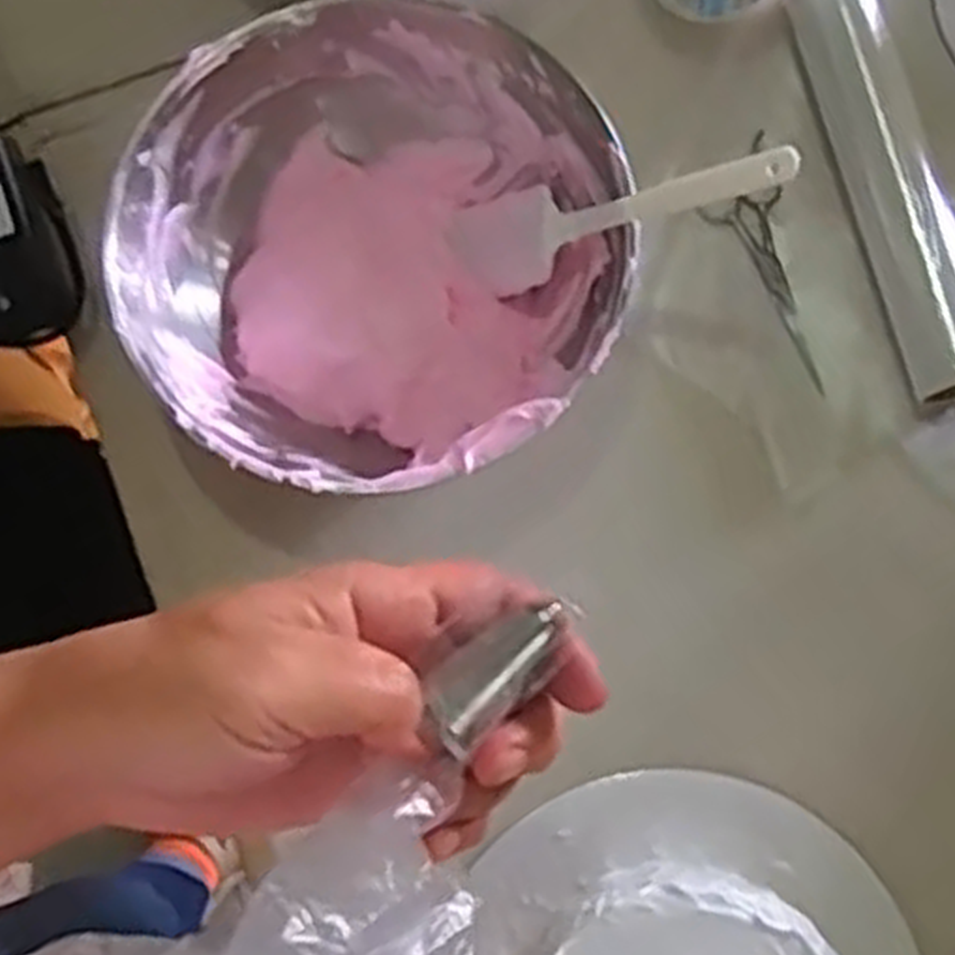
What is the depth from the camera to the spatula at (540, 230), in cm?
55.6
